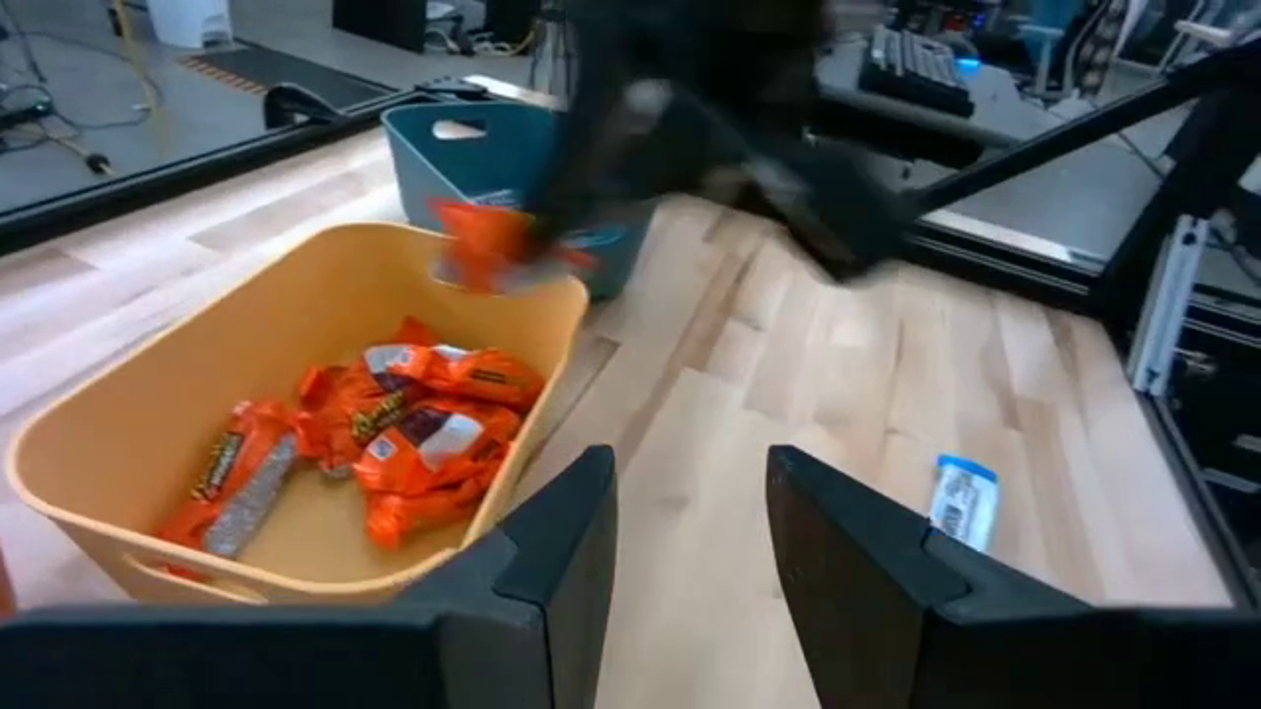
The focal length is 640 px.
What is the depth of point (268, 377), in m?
0.300
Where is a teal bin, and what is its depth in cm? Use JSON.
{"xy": [479, 168], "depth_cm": 54.1}
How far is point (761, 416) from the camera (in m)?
0.389
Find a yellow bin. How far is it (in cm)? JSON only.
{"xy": [107, 455], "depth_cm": 22.4}
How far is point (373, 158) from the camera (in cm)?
58.8
